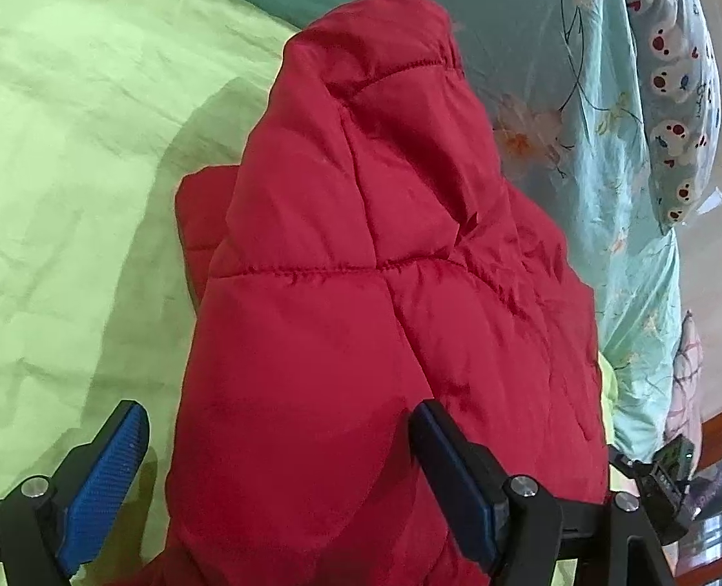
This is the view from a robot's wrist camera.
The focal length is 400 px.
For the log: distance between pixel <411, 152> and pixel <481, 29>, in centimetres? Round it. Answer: Just about 22 centimetres.
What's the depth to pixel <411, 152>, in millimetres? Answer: The camera is 167 millimetres from pixel <411, 152>.
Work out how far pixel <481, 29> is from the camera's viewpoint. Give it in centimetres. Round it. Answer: That's 28 centimetres.
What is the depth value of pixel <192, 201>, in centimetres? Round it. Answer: I'd estimate 17 centimetres.
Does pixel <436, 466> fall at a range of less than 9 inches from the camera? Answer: Yes.
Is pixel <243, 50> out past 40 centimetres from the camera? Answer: No.
